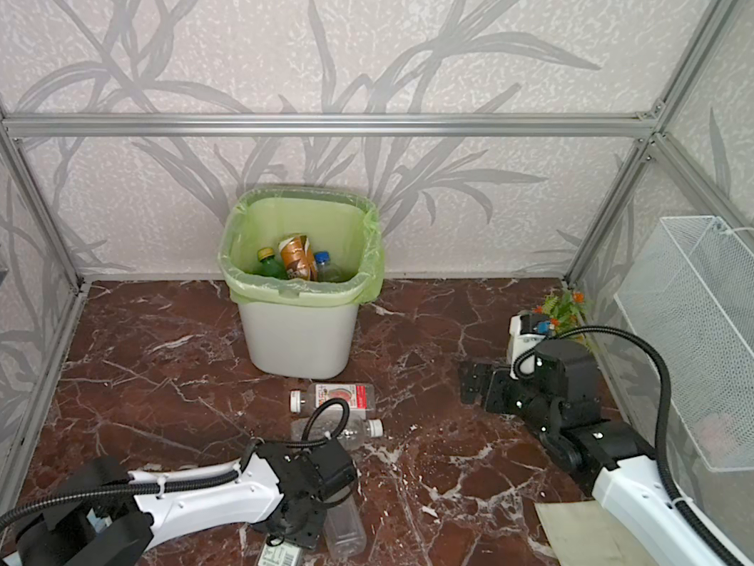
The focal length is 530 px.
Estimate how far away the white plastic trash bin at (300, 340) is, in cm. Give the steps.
Endpoints: (247, 339), (353, 341)
Actual size ~ 19.7 cm
Apparent size = sqrt((353 - 247)**2 + (341 - 339)**2) = 106 px
Depth = focal length * actual size / apparent size = 530 * 19.7 / 106 = 98.5 cm
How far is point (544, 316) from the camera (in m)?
0.73
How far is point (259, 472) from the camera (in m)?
0.59
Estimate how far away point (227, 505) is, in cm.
54.4
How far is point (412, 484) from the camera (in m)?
0.92
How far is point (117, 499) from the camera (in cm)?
49.1
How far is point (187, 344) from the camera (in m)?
1.12
